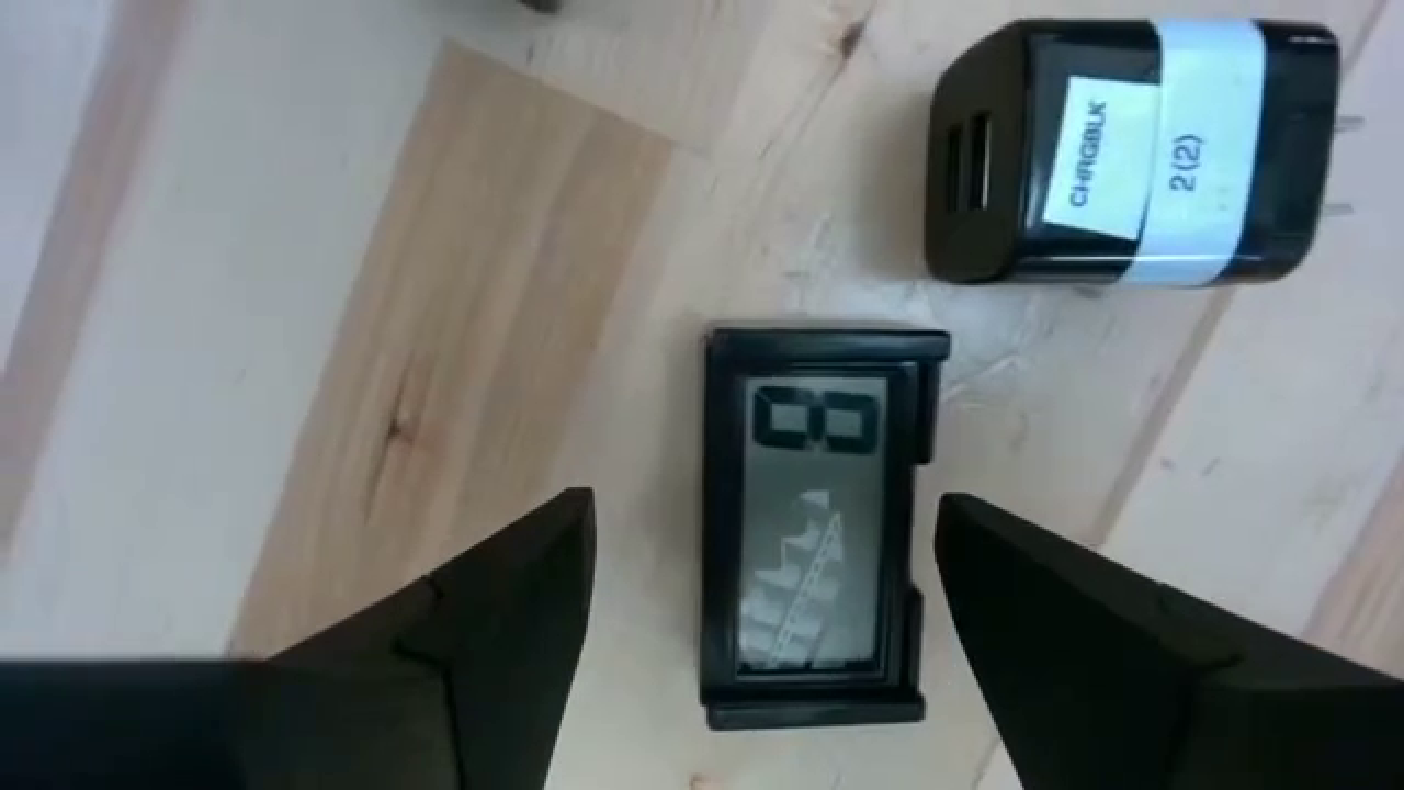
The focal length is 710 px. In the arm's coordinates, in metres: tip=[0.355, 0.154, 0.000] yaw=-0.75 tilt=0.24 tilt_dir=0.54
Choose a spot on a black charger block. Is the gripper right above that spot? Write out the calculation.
Black charger block: at (1130, 152)
Where the gripper would land: (771, 517)
Gap right in the picture ~ 0.039 m
Gap up in the picture ~ 0.050 m
Picture right, in the arm's axes = (cos(yaw), sin(yaw)) = (cos(-0.75), sin(-0.75)) = (0.732, -0.682)
Picture up, in the arm's axes = (-sin(yaw), cos(yaw)) = (0.682, 0.732)
Move = gap right * picture right + gap up * picture up = 0.039 * (0.732, -0.682) + 0.050 * (0.682, 0.732) = (0.063, 0.010) m
New position = tip + move = (0.355, 0.154) + (0.063, 0.010) = (0.418, 0.164) m
Distance to move = sqrt(0.063**2 + 0.010**2) = 0.064 m
Lined up (within 0.02 m)? 0.064 >= 0.02, so no
